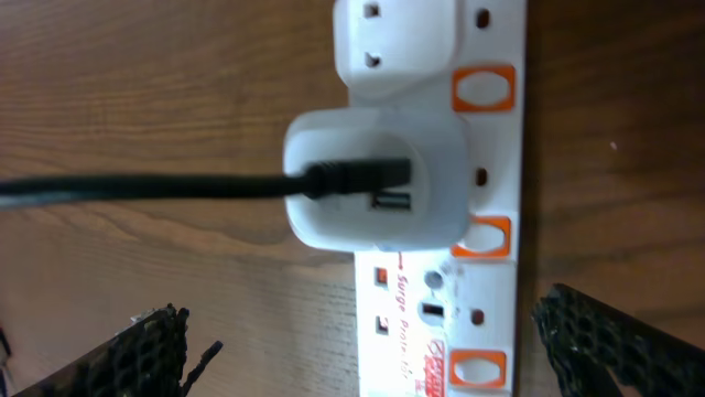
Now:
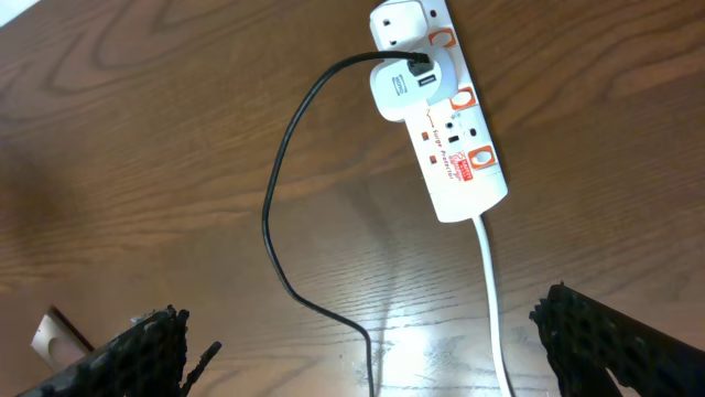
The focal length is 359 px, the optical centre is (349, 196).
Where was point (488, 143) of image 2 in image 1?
[503, 348]
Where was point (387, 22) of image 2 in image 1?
[374, 10]
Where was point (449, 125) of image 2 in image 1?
[435, 278]
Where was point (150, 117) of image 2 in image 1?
[50, 54]
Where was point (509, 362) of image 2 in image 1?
out of view
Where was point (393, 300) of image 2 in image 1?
out of view
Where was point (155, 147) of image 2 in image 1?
[53, 99]
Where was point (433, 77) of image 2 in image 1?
[406, 200]
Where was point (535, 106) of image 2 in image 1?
[651, 306]
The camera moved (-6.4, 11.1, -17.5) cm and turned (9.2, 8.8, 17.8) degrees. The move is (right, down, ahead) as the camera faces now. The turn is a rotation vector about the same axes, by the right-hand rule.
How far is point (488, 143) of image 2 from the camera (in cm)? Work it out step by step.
Same point in image 1: (503, 348)
Lens distortion: small
With the camera's turn undone = (503, 348) rotated by (-9.2, -8.8, -17.8) degrees = (498, 360)
Disparity in y = 360 - 143 = 217 px
Pixels from centre = 360 - 196 = 164 px
Depth = (focal length * move down - pixels from centre * move ahead) / disparity = (359 * 11.1 - 164 * (-17.5)) / 217 = (3984.9 - (-2870)) / 217 = 6854.9 / 217 = 31.6 cm
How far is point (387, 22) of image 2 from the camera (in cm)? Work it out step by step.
Same point in image 1: (374, 10)
Lens distortion: small
With the camera's turn undone = (374, 10) rotated by (-9.2, -8.8, -17.8) degrees = (273, 85)
Disparity in x = 273 - 387 = -114 px
Pixels from centre = 273 - 349 = -76 px
Depth = (focal length * move right - pixels from centre * move ahead) / disparity = (359 * (-6.4) - (-76) * (-17.5)) / (-114) = (-2297.6 - 1330) / (-114) = -3627.6 / (-114) = 31.8 cm
